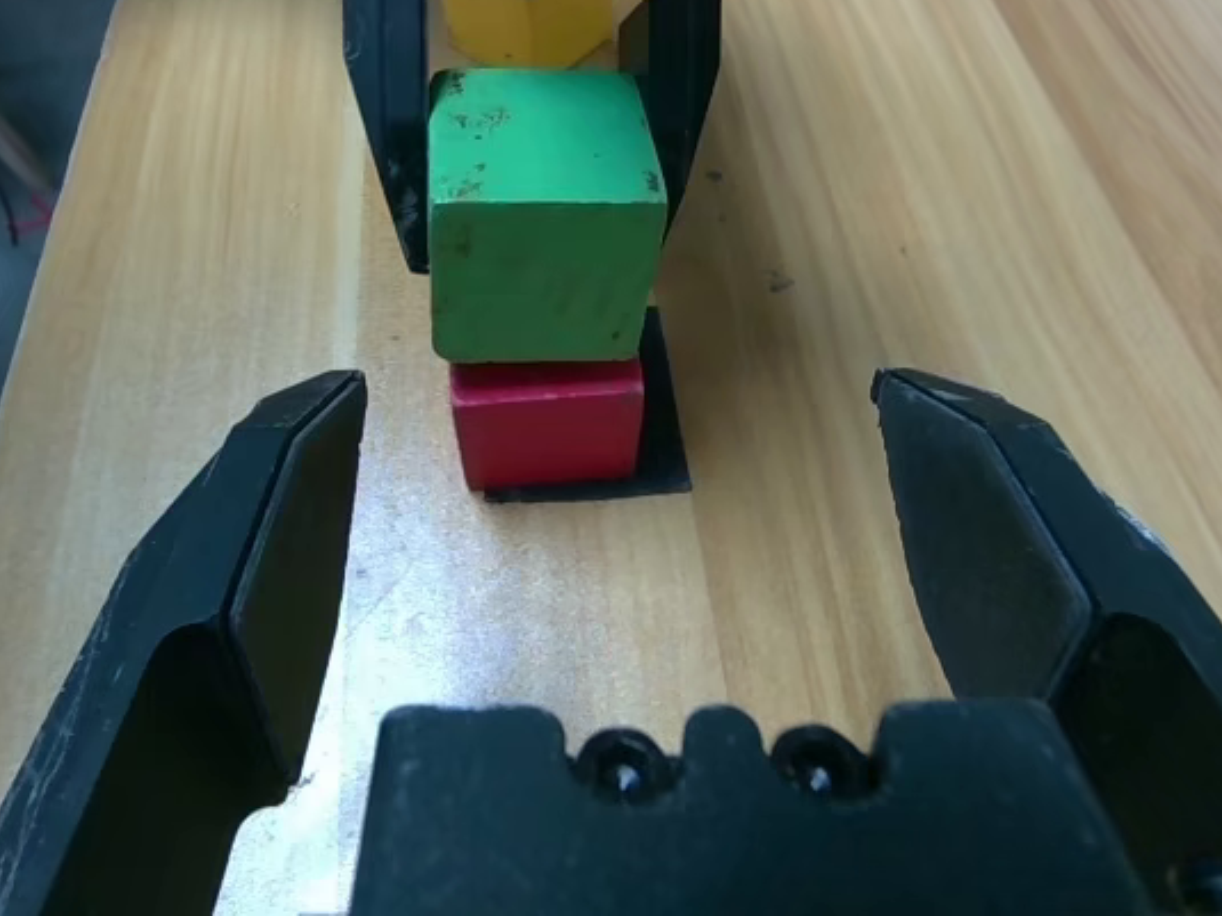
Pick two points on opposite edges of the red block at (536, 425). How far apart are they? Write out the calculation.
True size ~ 3.9 cm
Opposite edges: (456, 428), (643, 422)
Apparent size = sqrt((643 - 456)**2 + (428 - 422)**2) = 187 px
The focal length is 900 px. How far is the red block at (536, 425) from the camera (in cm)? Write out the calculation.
Distance from the camera = focal length * true size / apparent size = 900 * 3.9 / 187 = 18.8 cm
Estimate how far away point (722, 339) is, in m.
0.232
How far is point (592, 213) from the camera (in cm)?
14.7
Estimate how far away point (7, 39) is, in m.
1.492
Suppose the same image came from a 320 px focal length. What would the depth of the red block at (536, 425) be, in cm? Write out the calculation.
Distance from the camera = focal length * true size / apparent size = 320 * 3.9 / 187 = 6.7 cm
